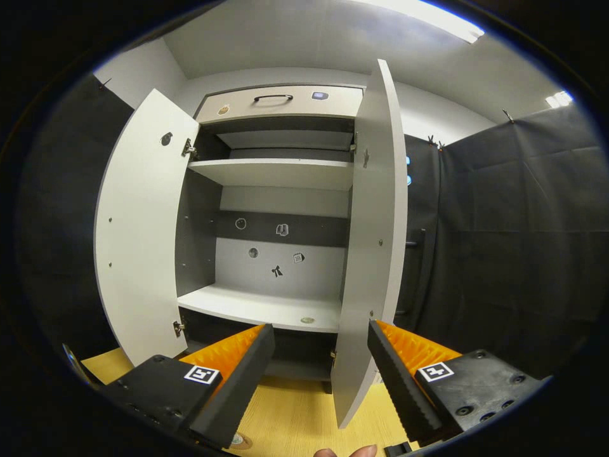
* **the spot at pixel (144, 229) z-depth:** 354 mm.
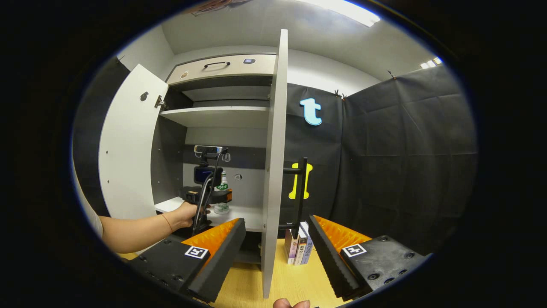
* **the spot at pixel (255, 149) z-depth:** 709 mm.
